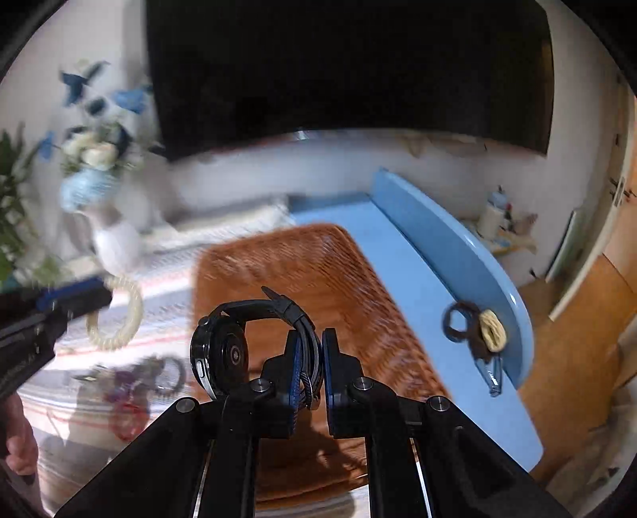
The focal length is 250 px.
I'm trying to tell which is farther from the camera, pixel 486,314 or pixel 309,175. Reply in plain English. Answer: Pixel 309,175 is deeper.
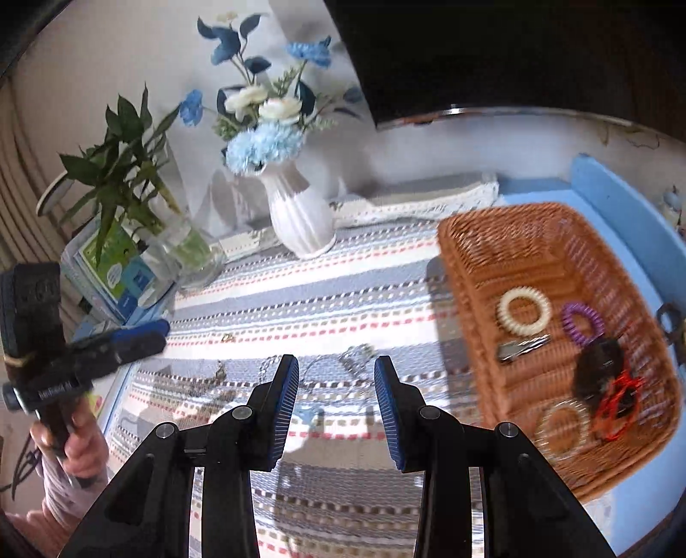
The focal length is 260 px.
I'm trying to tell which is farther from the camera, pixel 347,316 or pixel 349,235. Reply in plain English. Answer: Pixel 349,235 is deeper.
